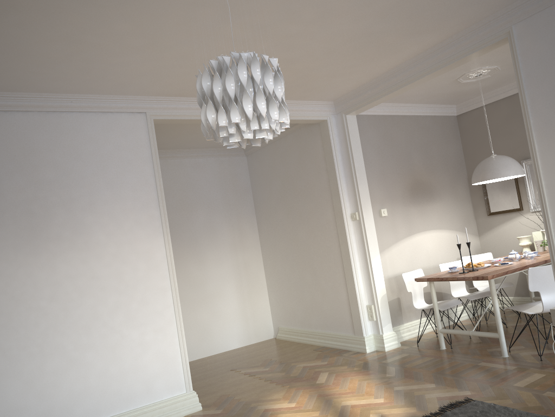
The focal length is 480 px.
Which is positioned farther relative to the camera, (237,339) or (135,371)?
(237,339)

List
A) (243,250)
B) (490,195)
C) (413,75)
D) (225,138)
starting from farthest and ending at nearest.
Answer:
(243,250) → (490,195) → (413,75) → (225,138)

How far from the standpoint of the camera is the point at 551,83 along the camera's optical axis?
3.46 m

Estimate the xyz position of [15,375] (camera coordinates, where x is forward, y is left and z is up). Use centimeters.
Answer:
(355, 193, -117)

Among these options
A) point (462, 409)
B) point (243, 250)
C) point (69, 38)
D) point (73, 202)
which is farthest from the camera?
point (243, 250)

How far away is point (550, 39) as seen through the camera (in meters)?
3.43

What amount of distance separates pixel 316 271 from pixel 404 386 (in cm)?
216

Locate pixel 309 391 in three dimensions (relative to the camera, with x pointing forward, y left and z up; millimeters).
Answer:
(4221, -283, -1535)

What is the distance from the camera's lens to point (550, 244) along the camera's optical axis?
357 centimetres

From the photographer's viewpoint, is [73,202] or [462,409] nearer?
[462,409]

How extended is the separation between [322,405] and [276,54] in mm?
2792

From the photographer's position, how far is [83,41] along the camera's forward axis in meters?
3.07

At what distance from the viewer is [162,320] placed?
13.6 ft

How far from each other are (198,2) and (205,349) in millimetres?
4694

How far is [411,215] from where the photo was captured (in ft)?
19.3

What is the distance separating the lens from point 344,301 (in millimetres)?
5509

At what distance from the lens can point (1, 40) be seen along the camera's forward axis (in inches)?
114

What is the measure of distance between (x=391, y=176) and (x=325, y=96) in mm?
1359

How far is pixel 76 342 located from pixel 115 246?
2.67ft

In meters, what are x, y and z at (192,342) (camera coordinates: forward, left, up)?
(6.30, 1.12, -1.66)

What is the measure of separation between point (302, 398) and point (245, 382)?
0.97 metres

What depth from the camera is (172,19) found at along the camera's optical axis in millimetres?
2969

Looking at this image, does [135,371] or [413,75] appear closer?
[135,371]
